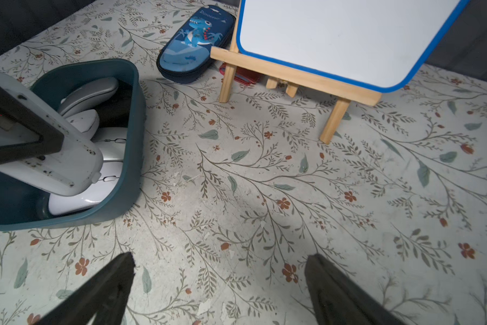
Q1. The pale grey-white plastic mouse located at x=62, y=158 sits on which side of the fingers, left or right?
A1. Left, as far as I can tell.

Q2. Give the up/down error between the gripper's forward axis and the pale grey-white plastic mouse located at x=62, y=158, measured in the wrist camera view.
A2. I'd say 0.7 inches up.

